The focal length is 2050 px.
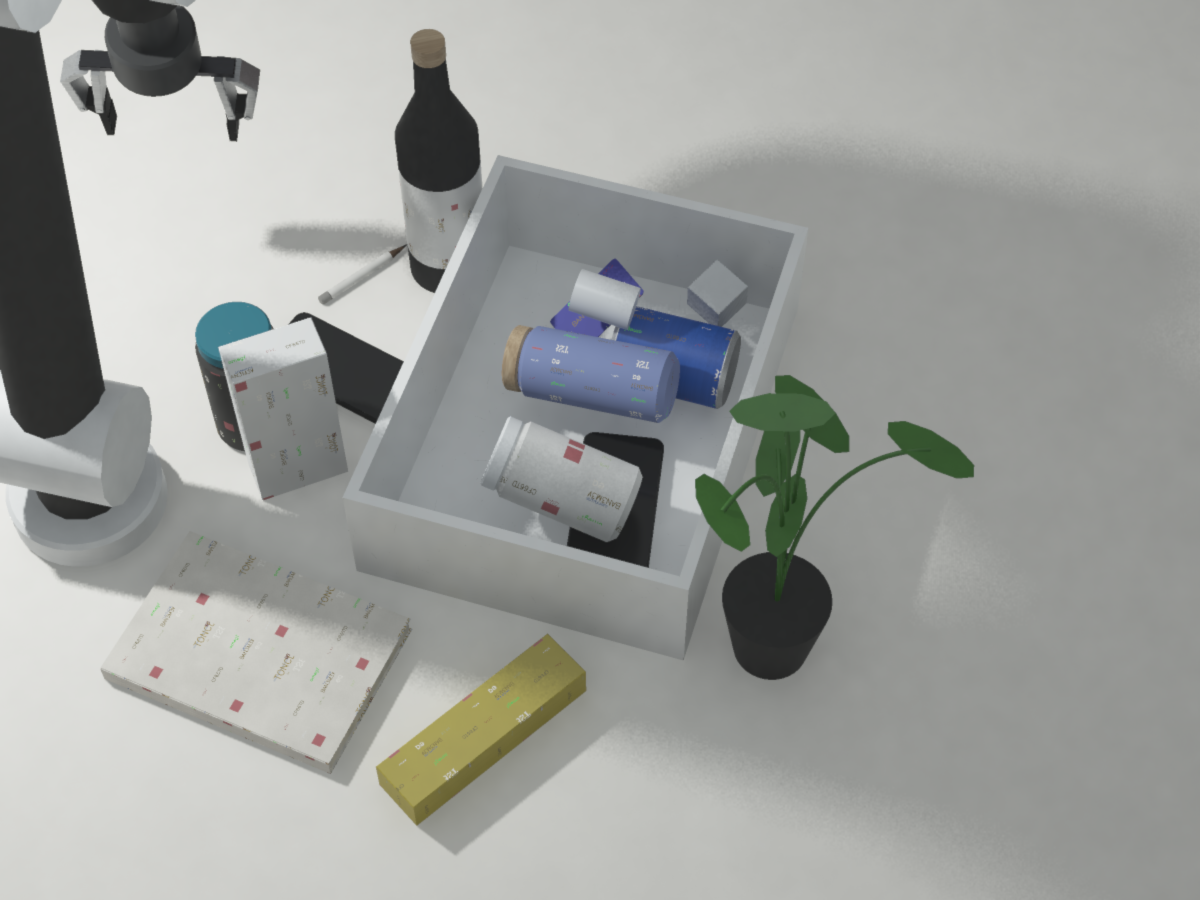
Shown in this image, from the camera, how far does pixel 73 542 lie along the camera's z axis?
1782mm

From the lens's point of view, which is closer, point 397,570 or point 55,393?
point 55,393

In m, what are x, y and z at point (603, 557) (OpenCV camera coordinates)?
(0.003, 0.088, 1.675)

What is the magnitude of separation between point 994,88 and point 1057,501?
511mm

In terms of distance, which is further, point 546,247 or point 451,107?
point 546,247

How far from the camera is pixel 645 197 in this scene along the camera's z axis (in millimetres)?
1892

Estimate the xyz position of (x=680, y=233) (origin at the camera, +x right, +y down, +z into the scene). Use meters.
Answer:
(0.075, -0.203, 1.916)

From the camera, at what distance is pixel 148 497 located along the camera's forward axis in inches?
71.19

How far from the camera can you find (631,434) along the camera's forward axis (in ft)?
6.184

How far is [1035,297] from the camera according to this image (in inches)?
77.89

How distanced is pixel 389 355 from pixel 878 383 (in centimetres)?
46.0

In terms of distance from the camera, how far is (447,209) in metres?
1.877

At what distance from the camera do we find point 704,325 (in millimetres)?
1870

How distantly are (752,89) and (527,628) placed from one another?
67.7cm

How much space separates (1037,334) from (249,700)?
815mm

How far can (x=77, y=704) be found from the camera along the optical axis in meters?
1.733
